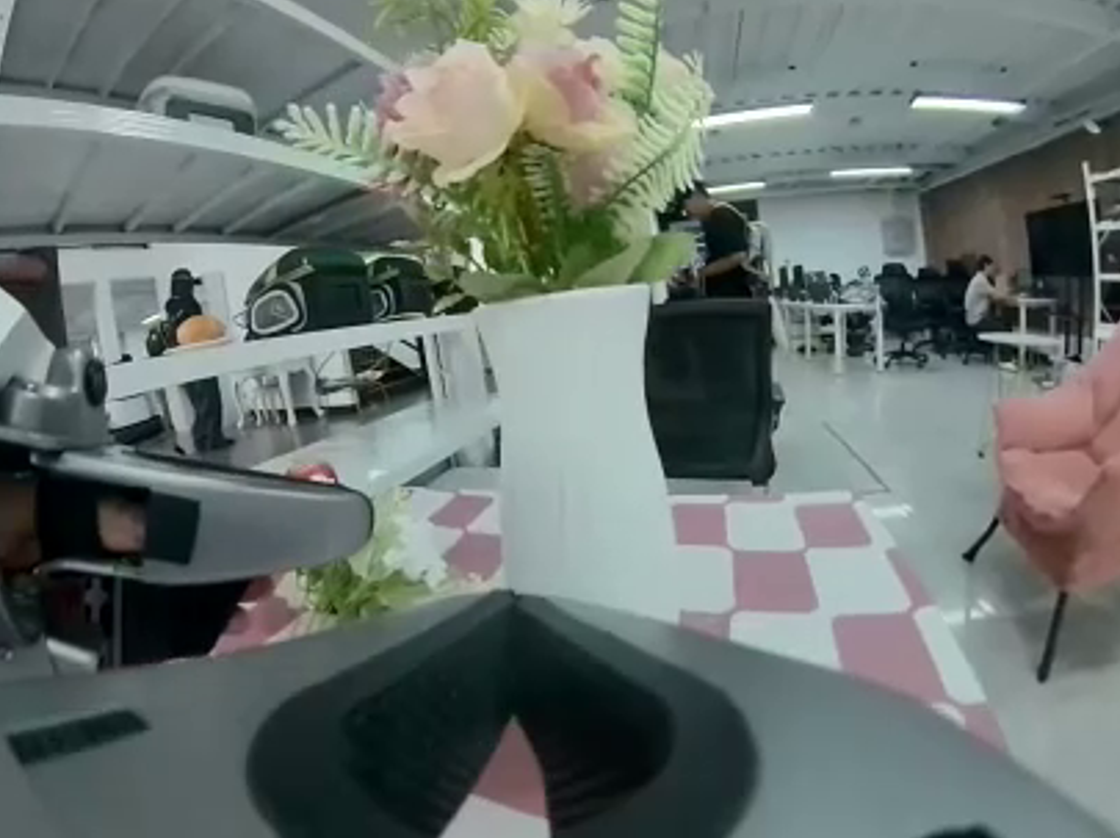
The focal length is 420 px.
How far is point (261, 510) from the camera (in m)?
0.11
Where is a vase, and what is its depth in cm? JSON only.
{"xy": [582, 438], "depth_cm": 16.2}
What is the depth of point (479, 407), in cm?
184.7
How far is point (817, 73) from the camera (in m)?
2.67
